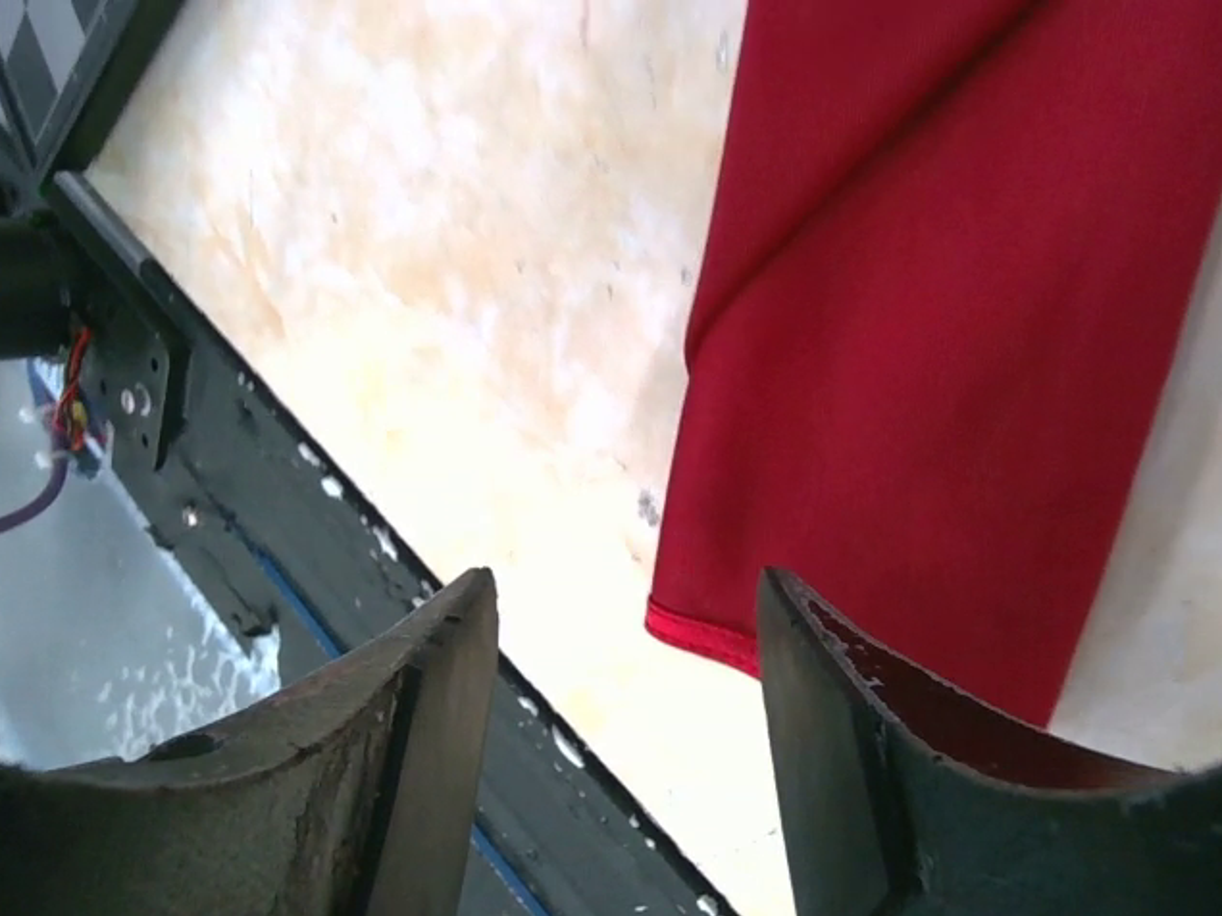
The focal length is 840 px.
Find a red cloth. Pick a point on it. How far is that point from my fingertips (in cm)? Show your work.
Where the fingertips would meet: at (626, 582), depth: about 14.9 cm
Red cloth: at (986, 143), depth: about 13.9 cm
Ahead = object depth - fingertip depth = 13.9 - 14.9 = -1.0 cm
Right of the fingertips: about 6.1 cm
Down from the fingertips: about -7.5 cm
Total distance = sqrt(ahead^2 + right^2 + down^2) = sqrt((-1.0)^2 + 6.1^2 + (-7.5)^2) = 9.7 cm
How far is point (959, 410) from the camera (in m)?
0.149
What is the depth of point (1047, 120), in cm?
13.3
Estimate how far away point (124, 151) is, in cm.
33.8
